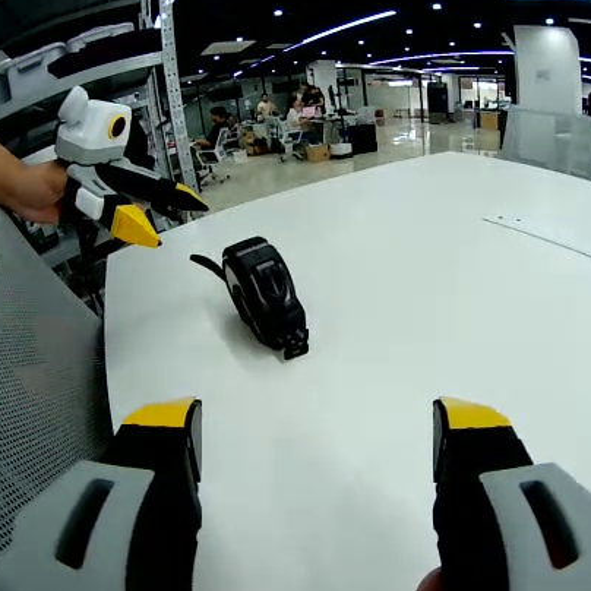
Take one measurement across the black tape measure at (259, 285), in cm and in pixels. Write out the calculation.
Physical span ~ 10.8 cm
Endpoints: (228, 247), (308, 343)
Span in the image = sqrt((308 - 228)**2 + (343 - 247)**2) = 125 px
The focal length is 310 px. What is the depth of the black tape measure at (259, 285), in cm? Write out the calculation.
Distance from the camera = focal length * physical span / span in the image = 310 * 10.8 / 125 = 26.8 cm
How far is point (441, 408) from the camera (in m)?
0.090
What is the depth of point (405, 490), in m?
0.139
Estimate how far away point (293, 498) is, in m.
0.145
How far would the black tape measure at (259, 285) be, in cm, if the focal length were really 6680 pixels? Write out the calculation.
Distance from the camera = focal length * physical span / span in the image = 6680 * 10.8 / 125 = 577.2 cm
